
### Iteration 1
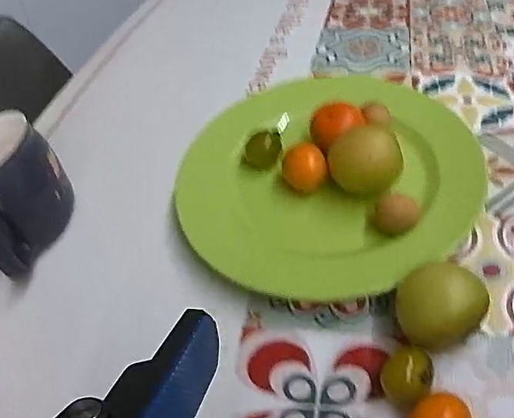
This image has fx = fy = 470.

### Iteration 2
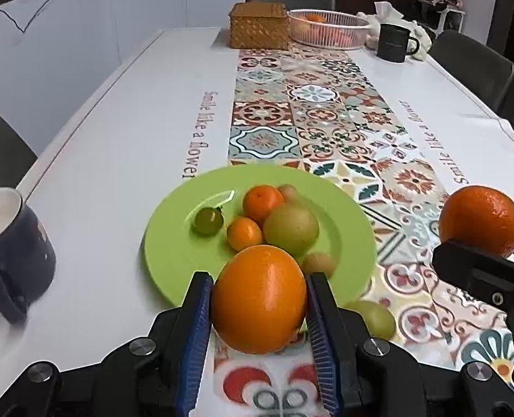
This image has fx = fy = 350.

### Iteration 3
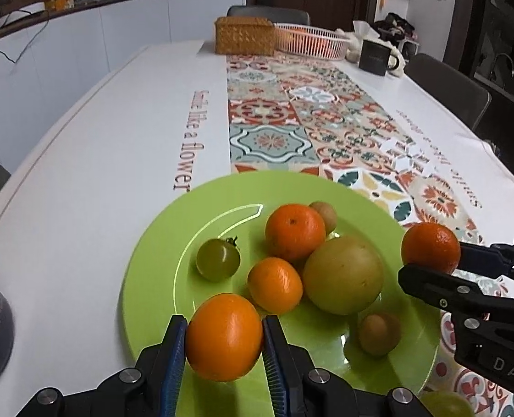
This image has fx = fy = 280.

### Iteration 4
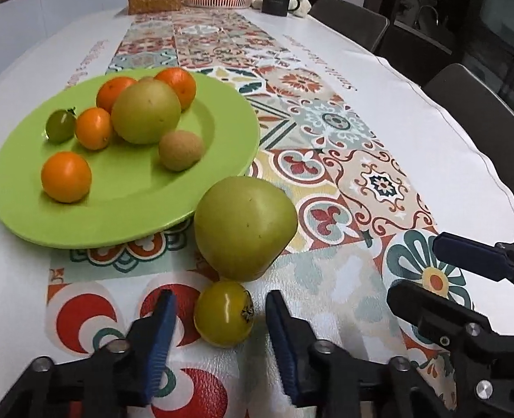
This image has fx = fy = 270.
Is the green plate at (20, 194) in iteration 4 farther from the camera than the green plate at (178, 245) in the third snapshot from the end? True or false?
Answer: false
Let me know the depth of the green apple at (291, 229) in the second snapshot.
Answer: 29.7 centimetres
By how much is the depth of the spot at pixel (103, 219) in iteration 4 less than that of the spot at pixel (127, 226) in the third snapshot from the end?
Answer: 23.0 centimetres
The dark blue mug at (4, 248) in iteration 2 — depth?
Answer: 22.8 centimetres
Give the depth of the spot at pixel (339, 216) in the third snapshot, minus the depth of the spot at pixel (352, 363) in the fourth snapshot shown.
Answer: 15.9 centimetres
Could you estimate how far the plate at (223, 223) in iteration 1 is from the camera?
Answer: 31.3 centimetres
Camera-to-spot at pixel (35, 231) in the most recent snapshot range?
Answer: 10.8 centimetres
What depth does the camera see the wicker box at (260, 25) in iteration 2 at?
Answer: 80.5 centimetres
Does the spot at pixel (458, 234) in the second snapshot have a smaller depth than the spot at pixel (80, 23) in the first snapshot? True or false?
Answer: true
